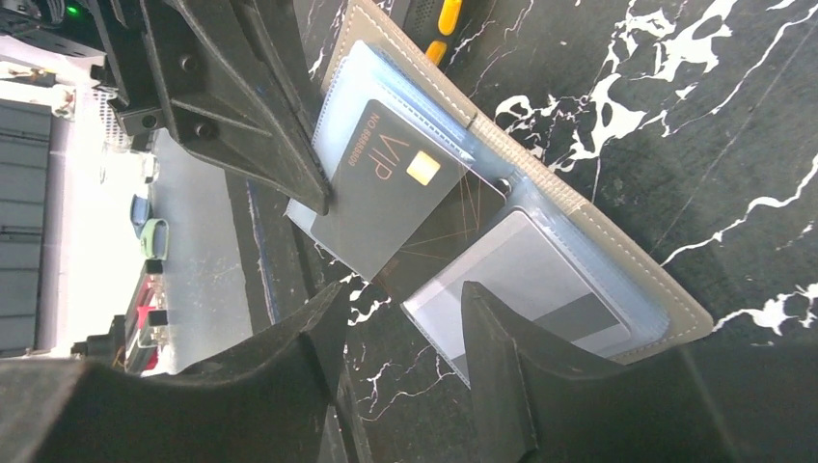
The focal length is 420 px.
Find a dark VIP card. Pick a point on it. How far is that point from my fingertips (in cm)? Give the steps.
Where the fingertips would meet: at (404, 289), depth ≈ 14.9 cm
Dark VIP card: at (473, 203), depth ≈ 13.5 cm
Forward = object depth - fingertip depth = 13.5 - 14.9 = -1.4 cm
Right of the fingertips ≈ 2.2 cm
Down from the fingertips ≈ -3.0 cm
Distance = sqrt(forward^2 + right^2 + down^2) = sqrt((-1.4)^2 + 2.2^2 + (-3.0)^2) = 4.0 cm
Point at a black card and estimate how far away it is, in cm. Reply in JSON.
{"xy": [398, 174], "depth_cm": 14.4}
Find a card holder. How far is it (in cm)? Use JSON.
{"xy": [368, 26], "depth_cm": 13.7}
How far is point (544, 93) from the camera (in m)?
0.198
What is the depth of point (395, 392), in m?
0.269
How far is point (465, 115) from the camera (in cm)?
12.8
